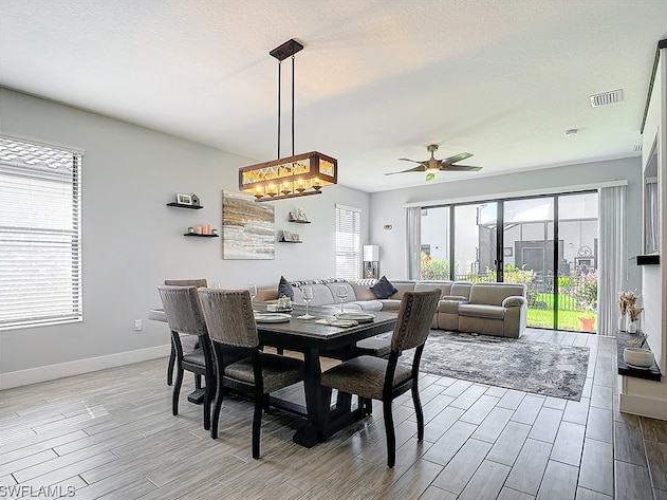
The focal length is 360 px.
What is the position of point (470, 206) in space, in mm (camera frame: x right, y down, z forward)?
(2816, -887, 7391)

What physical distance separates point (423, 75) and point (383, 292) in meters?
4.65

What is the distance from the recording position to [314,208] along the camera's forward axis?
23.1 ft

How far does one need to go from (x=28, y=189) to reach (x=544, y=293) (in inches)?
301

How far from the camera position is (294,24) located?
2.52m

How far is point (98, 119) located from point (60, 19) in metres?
1.80

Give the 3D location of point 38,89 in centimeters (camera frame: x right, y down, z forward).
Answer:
(-283, -154, 345)

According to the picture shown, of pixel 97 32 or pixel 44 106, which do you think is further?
pixel 44 106

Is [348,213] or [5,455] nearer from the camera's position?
[5,455]

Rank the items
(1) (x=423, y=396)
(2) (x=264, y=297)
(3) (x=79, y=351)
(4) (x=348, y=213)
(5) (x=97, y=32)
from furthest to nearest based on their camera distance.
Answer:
(4) (x=348, y=213) > (2) (x=264, y=297) > (3) (x=79, y=351) > (1) (x=423, y=396) > (5) (x=97, y=32)

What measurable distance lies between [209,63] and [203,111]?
42.0 inches

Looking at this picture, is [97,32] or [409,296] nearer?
[409,296]

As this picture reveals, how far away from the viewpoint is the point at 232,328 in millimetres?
2247

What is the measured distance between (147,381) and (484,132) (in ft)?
16.0

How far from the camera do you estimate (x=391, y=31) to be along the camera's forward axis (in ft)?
8.49

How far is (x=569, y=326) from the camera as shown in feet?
20.9

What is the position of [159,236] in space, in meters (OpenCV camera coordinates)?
(-2.22, -0.17, 4.59)

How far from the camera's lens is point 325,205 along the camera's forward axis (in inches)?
287

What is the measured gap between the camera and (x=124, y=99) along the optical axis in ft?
12.1

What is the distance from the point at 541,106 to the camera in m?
3.83

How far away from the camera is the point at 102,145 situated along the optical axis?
4.09 m

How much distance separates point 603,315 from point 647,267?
2.36 m

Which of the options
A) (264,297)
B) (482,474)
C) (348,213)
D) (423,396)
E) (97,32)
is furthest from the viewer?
(348,213)
